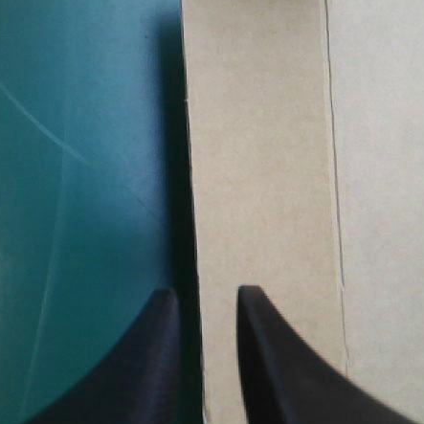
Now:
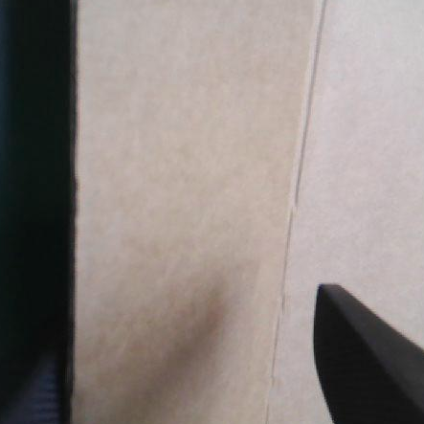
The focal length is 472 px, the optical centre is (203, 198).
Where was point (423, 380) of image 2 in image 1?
on the gripper
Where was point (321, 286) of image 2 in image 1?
on the gripper
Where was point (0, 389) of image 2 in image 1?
on the gripper
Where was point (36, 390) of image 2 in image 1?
on the gripper
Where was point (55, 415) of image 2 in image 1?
on the gripper
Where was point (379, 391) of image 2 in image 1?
on the gripper
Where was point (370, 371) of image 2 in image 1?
on the gripper
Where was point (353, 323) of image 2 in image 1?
on the gripper
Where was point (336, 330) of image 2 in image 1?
on the gripper
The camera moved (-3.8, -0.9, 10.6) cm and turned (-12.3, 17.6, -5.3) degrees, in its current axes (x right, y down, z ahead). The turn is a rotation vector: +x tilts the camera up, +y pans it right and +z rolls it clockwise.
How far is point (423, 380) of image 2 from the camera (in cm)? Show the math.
In image 1: it moves with the camera, so can't triangulate
Depth by eye ≈ 7.5 cm
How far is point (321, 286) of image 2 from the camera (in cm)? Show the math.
In image 1: it moves with the camera, so can't triangulate
Depth by eye ≈ 11.6 cm
